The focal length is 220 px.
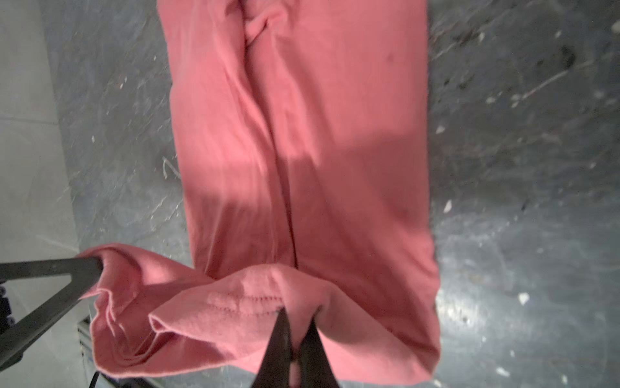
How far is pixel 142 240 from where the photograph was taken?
327 mm

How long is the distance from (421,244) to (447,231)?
1.8cm

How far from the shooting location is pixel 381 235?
0.151 m

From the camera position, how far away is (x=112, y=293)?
5.82 inches

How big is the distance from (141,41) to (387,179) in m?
0.328

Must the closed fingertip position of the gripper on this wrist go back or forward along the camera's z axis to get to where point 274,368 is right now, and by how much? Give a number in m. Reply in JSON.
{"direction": "back", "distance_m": 0.032}

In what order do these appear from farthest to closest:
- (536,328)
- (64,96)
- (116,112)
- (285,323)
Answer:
(64,96), (116,112), (536,328), (285,323)

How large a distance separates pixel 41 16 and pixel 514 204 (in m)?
0.749

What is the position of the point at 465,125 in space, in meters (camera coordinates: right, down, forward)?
(0.101, -0.038, 0.129)

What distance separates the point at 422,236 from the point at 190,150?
0.753ft

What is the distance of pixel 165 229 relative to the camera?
294mm

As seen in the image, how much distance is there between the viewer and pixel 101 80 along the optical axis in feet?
1.080

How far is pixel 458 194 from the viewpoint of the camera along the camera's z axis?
13.5 cm

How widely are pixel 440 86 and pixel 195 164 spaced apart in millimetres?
224

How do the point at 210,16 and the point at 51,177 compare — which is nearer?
the point at 210,16

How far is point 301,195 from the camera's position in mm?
175

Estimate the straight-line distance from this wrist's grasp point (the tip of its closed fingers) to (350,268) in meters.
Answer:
0.081

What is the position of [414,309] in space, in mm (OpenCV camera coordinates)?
(81, 73, 147)

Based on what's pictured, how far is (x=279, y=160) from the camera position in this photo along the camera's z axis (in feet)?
0.601

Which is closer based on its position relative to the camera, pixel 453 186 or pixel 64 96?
pixel 453 186

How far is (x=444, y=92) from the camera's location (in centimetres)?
13.2

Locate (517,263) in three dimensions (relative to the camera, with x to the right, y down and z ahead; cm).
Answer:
(12.8, 3.7, 12.5)

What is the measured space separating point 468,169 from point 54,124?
0.757 meters

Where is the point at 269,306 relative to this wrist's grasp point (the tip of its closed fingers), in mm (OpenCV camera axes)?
(-11, -3, 5)

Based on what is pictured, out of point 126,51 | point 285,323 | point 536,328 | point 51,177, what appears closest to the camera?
point 285,323

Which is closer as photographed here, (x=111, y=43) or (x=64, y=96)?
(x=111, y=43)

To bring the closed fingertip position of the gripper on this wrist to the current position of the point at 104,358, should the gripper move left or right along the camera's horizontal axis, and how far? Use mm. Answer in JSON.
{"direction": "left", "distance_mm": 126}
